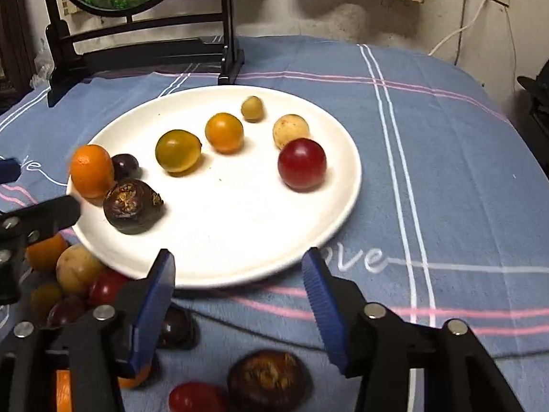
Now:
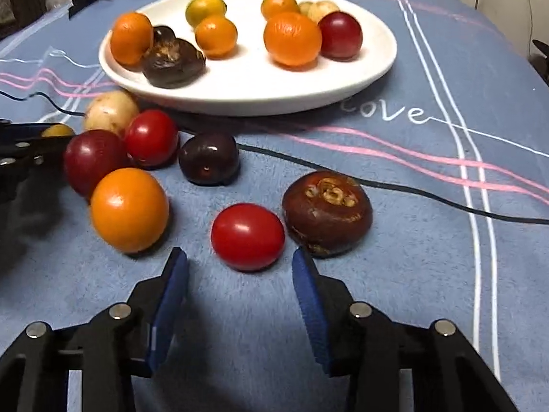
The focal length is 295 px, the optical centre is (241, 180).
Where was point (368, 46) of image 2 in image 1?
[333, 169]
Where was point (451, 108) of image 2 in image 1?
[415, 238]
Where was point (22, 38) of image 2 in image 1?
[3, 124]
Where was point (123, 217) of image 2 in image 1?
hidden
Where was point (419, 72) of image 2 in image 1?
[386, 192]
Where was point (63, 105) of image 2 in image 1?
hidden
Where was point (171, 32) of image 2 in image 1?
[133, 160]
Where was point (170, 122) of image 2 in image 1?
hidden
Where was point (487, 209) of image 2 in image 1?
hidden
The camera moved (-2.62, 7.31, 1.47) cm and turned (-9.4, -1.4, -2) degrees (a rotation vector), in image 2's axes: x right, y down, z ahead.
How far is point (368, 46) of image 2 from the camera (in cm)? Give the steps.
Same point in image 1: (333, 169)
Lens distortion: too large to triangulate
Estimated depth ~ 22.5 cm
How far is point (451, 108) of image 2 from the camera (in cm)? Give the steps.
Same point in image 1: (415, 238)
Lens distortion: too large to triangulate
Estimated depth ~ 17.9 cm
